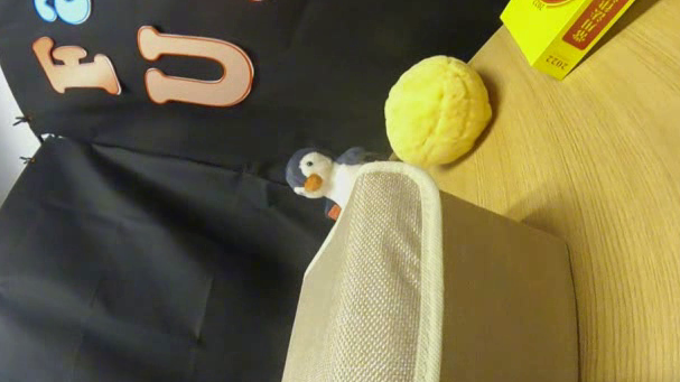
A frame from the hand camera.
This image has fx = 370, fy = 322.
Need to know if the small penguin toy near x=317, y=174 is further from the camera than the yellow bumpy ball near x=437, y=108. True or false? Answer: true
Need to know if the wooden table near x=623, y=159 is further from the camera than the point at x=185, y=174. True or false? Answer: false
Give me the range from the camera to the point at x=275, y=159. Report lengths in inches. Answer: 43.2in.
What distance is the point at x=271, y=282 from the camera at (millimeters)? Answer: The depth is 1007mm.
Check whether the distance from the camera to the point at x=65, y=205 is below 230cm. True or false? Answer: true
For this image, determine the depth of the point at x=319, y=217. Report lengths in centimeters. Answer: 110.5cm.
